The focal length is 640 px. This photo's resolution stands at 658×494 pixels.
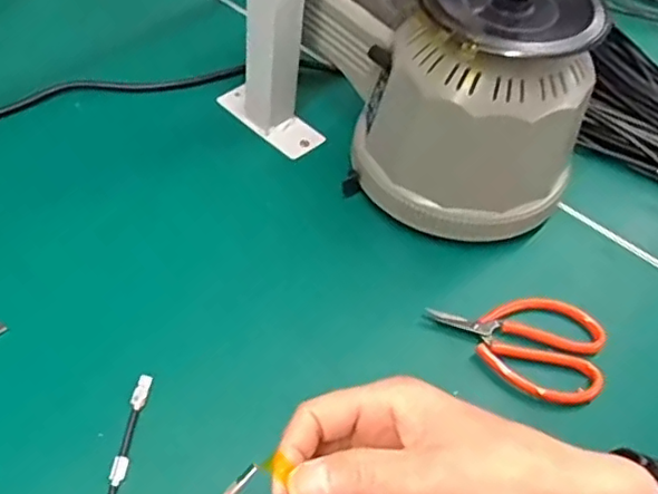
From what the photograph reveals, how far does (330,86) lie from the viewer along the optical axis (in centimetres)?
57.4

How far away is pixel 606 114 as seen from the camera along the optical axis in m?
0.58

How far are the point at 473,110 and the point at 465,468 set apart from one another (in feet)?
0.83

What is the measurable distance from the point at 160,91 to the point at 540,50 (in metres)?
0.31

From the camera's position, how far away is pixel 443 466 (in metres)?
0.23

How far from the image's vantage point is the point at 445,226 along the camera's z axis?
47.7 cm

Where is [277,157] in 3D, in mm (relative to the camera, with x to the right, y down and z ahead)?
(-45, -71, 538)

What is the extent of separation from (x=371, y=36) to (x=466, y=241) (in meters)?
0.17

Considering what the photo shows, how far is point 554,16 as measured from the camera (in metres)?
0.43

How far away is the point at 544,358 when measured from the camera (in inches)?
16.76

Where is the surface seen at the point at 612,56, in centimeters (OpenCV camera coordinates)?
(26.0, -17.3, 64.6)

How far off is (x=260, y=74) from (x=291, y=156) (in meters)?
0.07

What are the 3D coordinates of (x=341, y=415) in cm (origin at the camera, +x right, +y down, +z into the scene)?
(0.4, 7.1, 26.4)

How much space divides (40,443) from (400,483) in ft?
0.86

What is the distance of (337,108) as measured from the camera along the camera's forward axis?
0.57 meters

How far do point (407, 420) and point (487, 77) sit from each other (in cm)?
24.5

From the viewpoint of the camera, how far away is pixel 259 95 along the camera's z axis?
1.743 ft

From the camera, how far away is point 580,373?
16.70 inches
